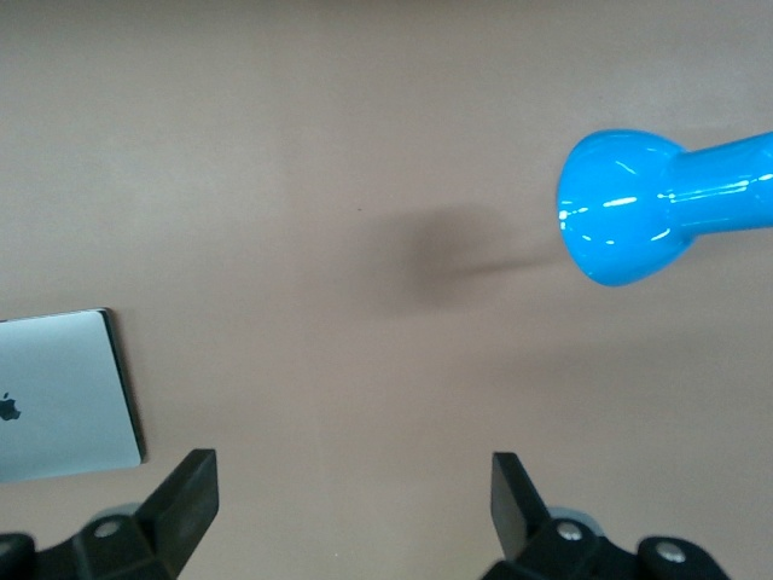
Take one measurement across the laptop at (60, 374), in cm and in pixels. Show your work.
Real span ~ 21.0 cm
Edges: (53, 315), (73, 473)
Apparent span = sqrt((73 - 53)**2 + (473 - 315)**2) = 159 px
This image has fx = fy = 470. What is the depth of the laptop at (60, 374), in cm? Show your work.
Depth = focal length * real span / apparent span = 470 * 21.0 / 159 = 62.1 cm
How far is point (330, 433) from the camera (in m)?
0.608
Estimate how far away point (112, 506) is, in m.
0.623
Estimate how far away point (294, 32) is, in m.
0.530
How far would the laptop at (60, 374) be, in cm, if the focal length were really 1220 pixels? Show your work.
Depth = focal length * real span / apparent span = 1220 * 21.0 / 159 = 161.1 cm
